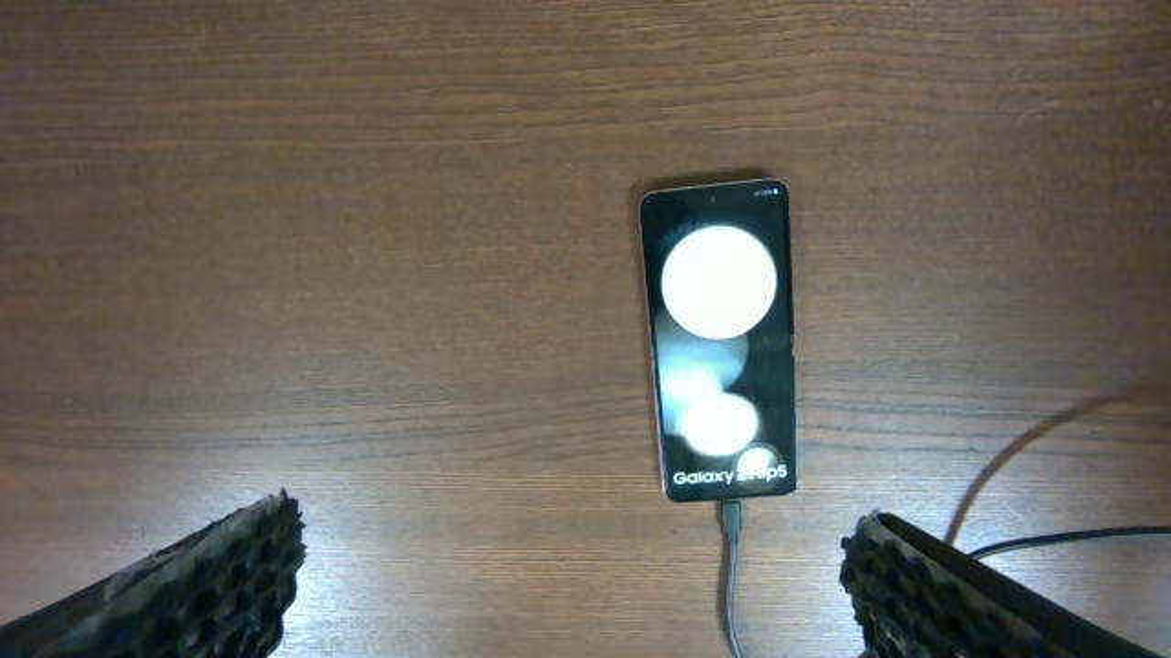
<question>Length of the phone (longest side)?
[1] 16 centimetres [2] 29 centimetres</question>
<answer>1</answer>
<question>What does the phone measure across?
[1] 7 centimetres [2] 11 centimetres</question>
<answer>1</answer>
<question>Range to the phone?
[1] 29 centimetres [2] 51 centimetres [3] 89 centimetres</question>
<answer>1</answer>
